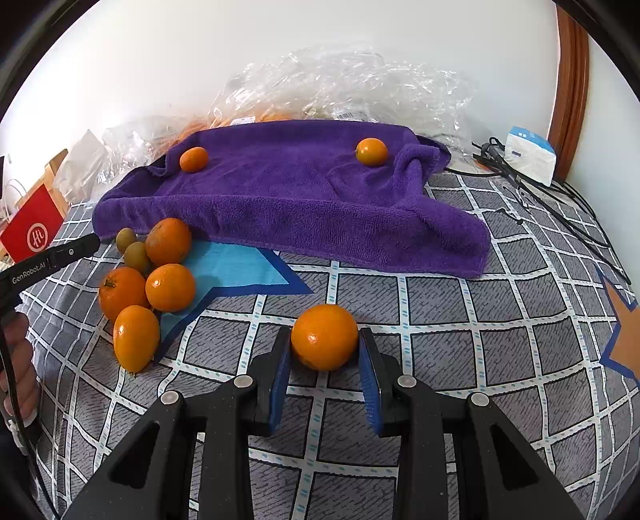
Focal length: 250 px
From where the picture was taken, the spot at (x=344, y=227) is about 5.8 in away.
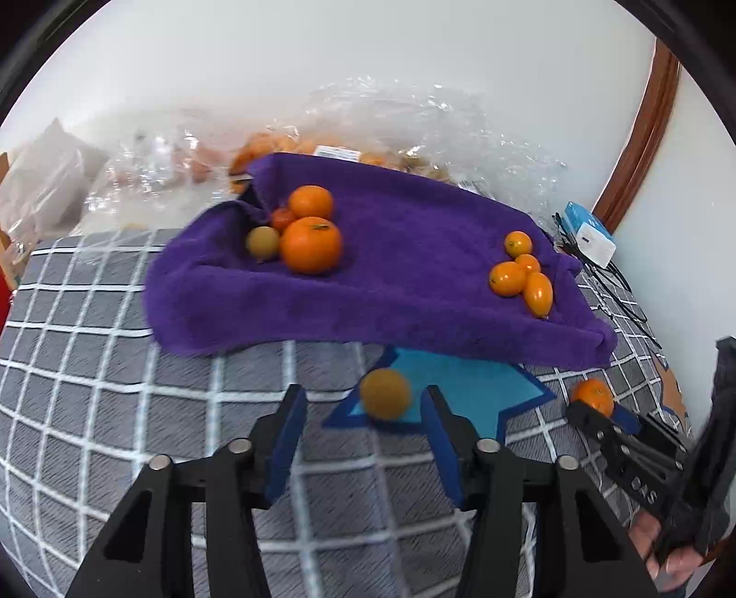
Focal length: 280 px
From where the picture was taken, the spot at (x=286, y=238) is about 7.0 in away.
